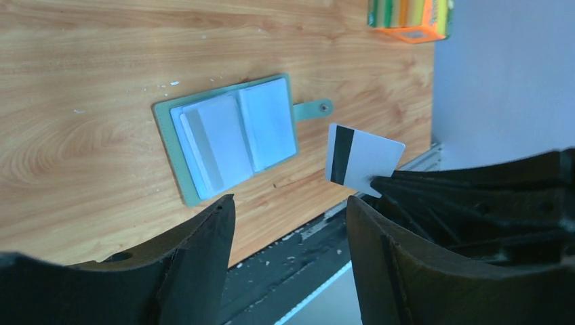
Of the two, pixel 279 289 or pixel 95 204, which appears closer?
pixel 95 204

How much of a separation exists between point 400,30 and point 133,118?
41.1 cm

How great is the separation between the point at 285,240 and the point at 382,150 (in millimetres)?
228

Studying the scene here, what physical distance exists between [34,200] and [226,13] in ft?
0.75

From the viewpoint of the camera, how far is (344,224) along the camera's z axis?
0.49 m

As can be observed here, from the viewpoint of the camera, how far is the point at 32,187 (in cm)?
20.9

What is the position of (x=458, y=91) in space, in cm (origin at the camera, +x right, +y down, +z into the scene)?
(38.1, -17.0, 67.1)

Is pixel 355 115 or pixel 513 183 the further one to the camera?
pixel 355 115

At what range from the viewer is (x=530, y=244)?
7.20 inches

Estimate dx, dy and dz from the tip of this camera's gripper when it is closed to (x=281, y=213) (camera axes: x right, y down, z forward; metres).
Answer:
(-0.013, 0.046, 0.239)

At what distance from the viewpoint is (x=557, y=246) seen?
0.17 m

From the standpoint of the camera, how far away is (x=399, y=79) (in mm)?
546

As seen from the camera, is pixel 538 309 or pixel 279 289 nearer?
pixel 538 309

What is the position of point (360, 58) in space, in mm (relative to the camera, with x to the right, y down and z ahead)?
(105, -167, 455)

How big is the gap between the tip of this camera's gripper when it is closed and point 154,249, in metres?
0.08

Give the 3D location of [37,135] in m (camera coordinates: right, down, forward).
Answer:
(-0.182, -0.022, 0.206)

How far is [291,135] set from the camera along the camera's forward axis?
0.36 meters

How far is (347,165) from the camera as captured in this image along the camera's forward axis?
235 millimetres

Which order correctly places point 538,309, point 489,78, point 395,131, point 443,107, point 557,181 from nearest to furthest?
1. point 538,309
2. point 557,181
3. point 395,131
4. point 489,78
5. point 443,107

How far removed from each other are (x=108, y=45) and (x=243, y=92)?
122 millimetres

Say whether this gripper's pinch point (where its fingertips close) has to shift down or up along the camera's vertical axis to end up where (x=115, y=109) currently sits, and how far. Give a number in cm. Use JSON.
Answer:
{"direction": "up", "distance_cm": 6.3}

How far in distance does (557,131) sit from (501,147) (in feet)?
0.32

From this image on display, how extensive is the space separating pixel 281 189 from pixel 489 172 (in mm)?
236

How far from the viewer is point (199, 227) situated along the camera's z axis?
9.7cm

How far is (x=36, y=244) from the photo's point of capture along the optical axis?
0.22 m

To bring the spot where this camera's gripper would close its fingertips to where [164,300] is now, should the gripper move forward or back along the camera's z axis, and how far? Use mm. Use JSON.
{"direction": "back", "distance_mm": 83}

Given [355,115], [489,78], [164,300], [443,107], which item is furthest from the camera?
[443,107]
